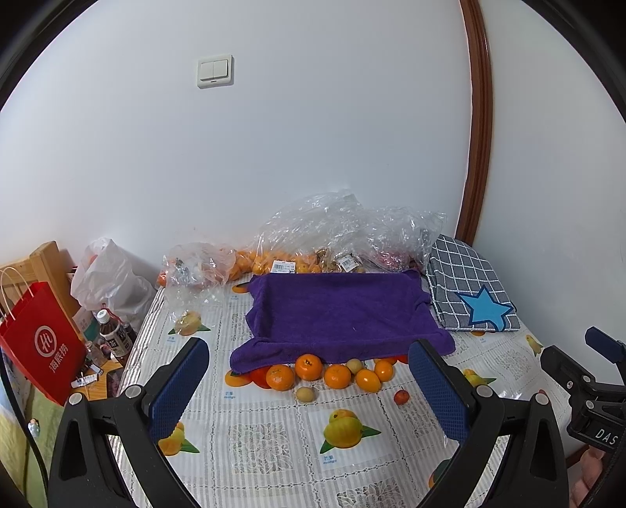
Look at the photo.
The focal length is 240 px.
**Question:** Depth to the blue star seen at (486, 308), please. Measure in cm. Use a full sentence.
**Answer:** Relative to the camera, the blue star seen at (486, 308) sits at a depth of 45.6 centimetres.

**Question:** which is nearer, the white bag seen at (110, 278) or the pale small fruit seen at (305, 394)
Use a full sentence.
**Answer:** Between the white bag seen at (110, 278) and the pale small fruit seen at (305, 394), the one that comes first in depth is the pale small fruit.

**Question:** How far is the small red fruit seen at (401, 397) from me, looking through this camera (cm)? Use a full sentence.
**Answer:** The small red fruit seen at (401, 397) appears at a camera distance of 30.1 centimetres.

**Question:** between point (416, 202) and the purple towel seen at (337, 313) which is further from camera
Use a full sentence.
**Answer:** Of point (416, 202) and the purple towel seen at (337, 313), the more distant from the viewpoint is point (416, 202).

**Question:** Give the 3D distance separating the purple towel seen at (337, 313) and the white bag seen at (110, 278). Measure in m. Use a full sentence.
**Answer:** Measured in 3D, the distance from the purple towel seen at (337, 313) to the white bag seen at (110, 278) is 0.564 metres.

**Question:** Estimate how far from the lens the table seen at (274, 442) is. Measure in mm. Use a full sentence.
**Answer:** Seen from the camera, the table seen at (274, 442) lies at a depth of 255 millimetres.

